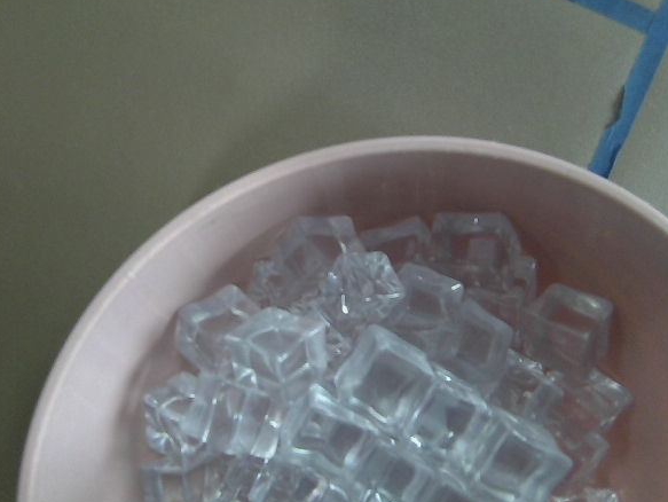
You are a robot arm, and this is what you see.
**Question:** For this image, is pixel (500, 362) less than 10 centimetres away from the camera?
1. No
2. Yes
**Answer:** 1. No

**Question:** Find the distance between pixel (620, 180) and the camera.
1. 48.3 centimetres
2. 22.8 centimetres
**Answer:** 2. 22.8 centimetres

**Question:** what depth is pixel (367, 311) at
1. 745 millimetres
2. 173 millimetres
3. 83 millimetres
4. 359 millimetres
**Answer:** 2. 173 millimetres

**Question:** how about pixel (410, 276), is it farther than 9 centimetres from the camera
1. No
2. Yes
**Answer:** 2. Yes

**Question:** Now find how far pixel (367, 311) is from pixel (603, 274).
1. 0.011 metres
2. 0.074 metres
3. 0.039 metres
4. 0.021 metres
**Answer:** 2. 0.074 metres

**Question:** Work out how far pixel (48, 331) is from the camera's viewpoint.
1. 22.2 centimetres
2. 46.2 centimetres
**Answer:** 1. 22.2 centimetres

